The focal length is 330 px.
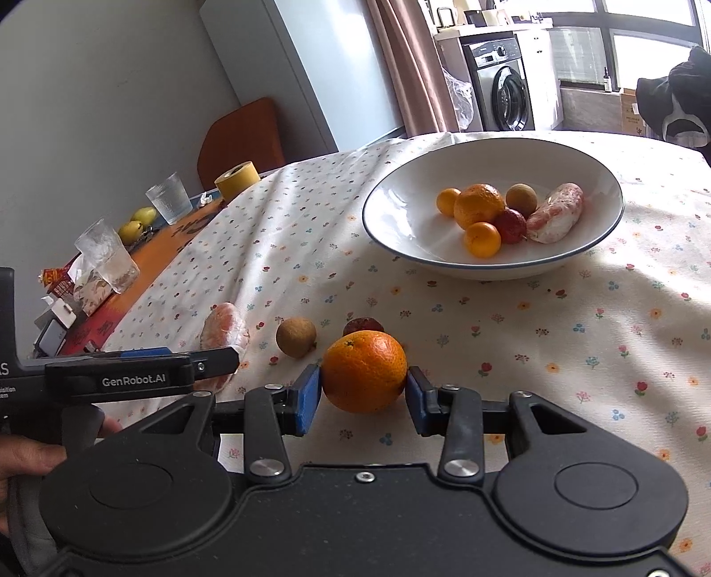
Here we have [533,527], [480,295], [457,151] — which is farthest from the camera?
[457,151]

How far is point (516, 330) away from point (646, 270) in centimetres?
10.6

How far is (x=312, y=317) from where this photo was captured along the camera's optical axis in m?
0.243

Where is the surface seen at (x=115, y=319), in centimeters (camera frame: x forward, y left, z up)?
(39.6, 37.7, -4.0)

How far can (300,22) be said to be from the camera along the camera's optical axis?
742 mm

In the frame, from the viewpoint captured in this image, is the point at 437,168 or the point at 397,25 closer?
the point at 437,168

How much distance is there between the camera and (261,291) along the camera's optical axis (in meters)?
0.295

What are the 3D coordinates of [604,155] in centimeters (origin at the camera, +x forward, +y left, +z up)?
(28.6, -27.8, 16.1)

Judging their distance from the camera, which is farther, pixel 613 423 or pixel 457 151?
pixel 457 151

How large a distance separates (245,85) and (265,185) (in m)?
0.884

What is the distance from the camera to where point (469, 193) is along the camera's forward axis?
223 mm

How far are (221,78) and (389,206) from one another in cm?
132.5

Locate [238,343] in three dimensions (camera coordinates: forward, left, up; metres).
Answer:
(0.227, 0.092, -0.037)

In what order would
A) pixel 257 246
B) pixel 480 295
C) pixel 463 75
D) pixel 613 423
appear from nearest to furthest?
1. pixel 613 423
2. pixel 480 295
3. pixel 257 246
4. pixel 463 75

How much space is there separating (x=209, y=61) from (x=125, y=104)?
0.397 m

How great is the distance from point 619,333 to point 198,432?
7.77 inches

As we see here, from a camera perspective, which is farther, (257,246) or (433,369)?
(257,246)

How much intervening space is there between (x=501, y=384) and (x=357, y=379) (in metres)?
0.079

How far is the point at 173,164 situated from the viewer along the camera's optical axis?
1.109 m

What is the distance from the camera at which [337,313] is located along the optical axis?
23.6 centimetres

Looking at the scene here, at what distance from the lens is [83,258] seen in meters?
0.468

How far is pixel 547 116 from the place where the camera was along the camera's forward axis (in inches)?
71.68

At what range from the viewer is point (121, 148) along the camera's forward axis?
93.0cm
